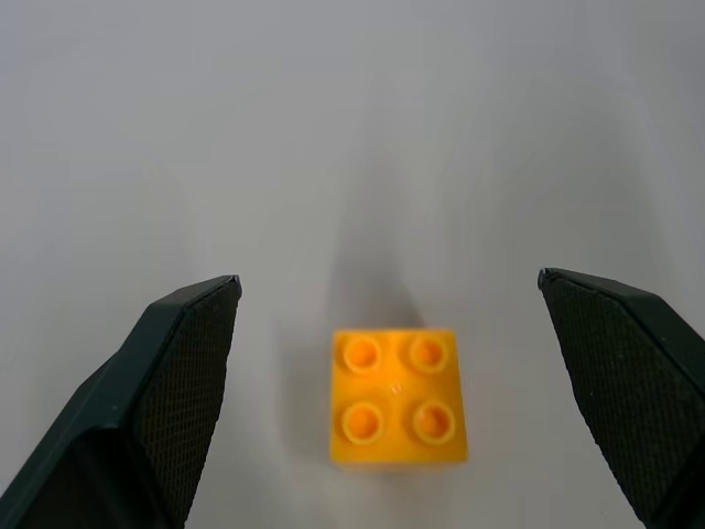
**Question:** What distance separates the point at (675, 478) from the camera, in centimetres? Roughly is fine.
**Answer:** 6 centimetres

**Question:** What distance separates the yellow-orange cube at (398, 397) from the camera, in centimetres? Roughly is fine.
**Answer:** 12 centimetres

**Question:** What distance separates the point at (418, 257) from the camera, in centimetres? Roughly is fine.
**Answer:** 17 centimetres

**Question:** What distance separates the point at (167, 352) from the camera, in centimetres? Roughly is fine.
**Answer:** 6 centimetres

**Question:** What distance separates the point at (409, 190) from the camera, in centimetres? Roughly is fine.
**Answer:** 19 centimetres

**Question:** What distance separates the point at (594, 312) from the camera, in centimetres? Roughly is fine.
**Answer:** 8 centimetres

